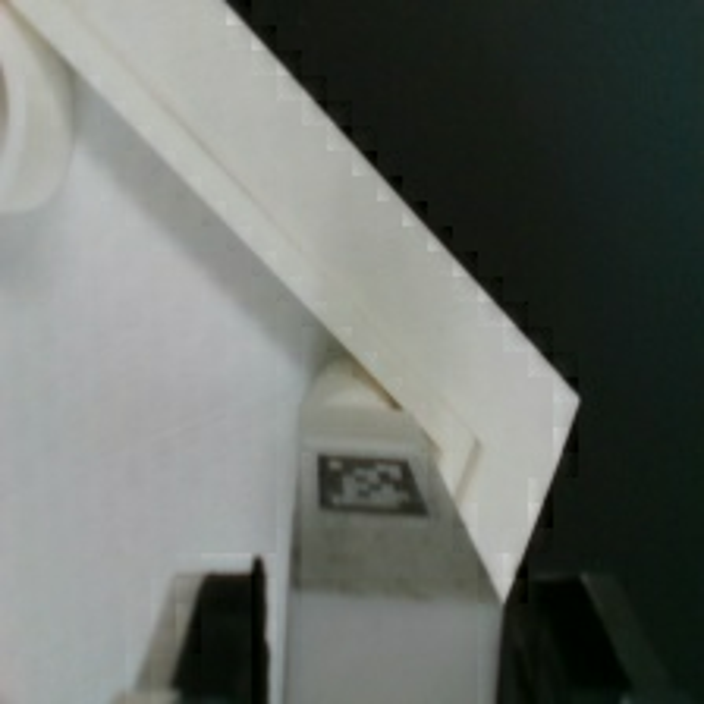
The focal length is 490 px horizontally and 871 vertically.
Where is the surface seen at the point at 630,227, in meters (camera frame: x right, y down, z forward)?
(0.088, -0.022, 0.161)

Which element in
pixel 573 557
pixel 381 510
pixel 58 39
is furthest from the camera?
pixel 573 557

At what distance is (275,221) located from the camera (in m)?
0.126

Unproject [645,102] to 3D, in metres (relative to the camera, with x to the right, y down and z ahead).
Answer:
(0.091, -0.043, 0.157)

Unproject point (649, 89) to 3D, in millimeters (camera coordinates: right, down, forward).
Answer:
(92, -46, 157)

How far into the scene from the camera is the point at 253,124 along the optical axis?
0.123m

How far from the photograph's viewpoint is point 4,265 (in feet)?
0.491

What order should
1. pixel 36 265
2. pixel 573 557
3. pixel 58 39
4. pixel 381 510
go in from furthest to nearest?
pixel 573 557 → pixel 36 265 → pixel 58 39 → pixel 381 510

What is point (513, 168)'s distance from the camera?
0.156 meters

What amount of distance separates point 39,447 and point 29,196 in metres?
0.048

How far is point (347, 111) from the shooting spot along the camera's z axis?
151mm

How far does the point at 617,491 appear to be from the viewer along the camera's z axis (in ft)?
0.558

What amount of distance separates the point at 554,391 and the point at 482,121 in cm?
5.2

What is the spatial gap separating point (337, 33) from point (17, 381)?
11.5 centimetres

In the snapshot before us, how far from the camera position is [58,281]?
15.1 centimetres

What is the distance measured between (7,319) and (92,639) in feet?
0.208

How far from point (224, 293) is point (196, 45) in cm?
4.6

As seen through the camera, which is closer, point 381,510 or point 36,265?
point 381,510

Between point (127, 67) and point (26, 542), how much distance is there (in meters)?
0.097

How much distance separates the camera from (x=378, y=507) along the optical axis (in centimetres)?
8.1

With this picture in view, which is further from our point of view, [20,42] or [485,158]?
[485,158]

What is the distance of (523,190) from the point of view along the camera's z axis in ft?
0.516

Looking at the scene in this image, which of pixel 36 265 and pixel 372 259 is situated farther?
pixel 36 265
